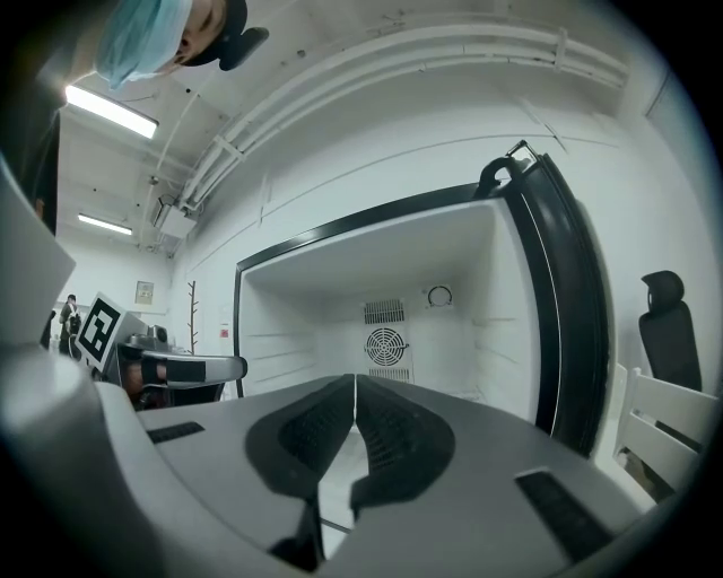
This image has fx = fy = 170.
Input: Which is closer: the spot at pixel (340, 269), the spot at pixel (319, 365)?
Output: spot at pixel (340, 269)
Input: Is the spot at pixel (319, 268) at less than 20 inches from the camera?
Output: yes
Input: Along the viewing direction, how far away is the spot at pixel (286, 322) in inches? Just the number.
Output: 13.1
Input: Could you estimate how far the spot at pixel (425, 383) is from the camera in inches? Just the number.
Output: 11.9
